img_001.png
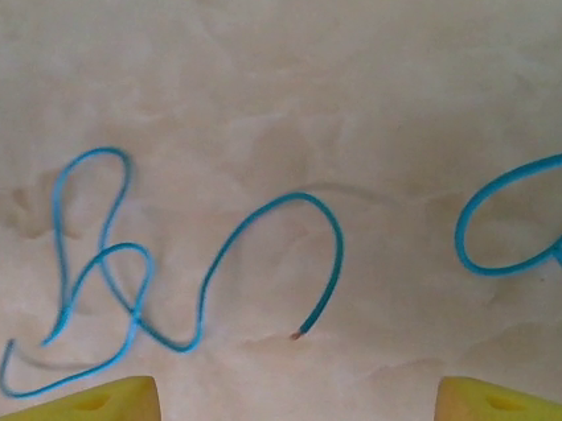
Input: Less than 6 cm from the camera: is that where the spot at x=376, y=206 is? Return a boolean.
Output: false
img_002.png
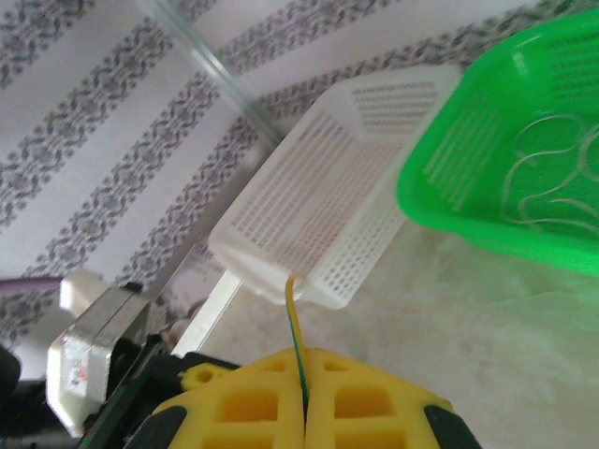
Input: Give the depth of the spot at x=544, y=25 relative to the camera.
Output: 38.0 cm
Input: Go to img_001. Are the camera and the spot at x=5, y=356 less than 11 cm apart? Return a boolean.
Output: false
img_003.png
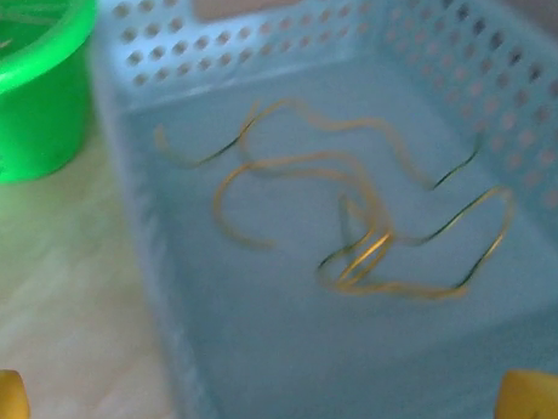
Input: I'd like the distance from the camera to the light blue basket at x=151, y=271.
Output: 15.0 cm
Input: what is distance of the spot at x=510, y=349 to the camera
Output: 21.9 cm
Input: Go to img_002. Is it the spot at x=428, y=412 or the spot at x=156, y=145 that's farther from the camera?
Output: the spot at x=156, y=145
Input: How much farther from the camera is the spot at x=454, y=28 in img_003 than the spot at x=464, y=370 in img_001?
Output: 16.4 cm
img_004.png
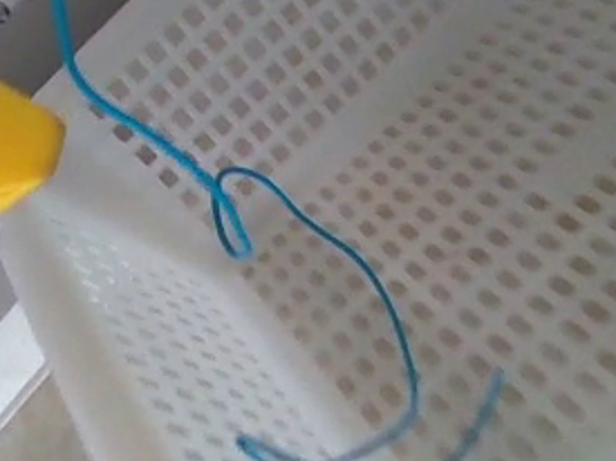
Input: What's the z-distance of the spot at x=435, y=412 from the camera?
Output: 29.7 cm
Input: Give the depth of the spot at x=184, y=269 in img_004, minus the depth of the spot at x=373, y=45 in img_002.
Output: -20.0 cm
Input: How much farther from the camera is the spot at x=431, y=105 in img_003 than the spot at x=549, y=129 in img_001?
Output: 20.6 cm
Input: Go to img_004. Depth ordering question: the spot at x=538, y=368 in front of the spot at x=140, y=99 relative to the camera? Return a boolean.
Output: true
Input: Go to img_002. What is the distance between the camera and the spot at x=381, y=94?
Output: 54.8 cm
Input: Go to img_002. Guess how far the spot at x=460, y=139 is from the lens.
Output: 40.8 cm
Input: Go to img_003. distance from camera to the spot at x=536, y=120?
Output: 24.6 cm
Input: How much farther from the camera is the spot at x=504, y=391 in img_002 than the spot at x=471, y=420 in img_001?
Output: 22.1 cm
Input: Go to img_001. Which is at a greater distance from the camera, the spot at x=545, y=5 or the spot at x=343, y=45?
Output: the spot at x=343, y=45
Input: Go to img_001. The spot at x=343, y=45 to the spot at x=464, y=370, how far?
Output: 8.9 cm
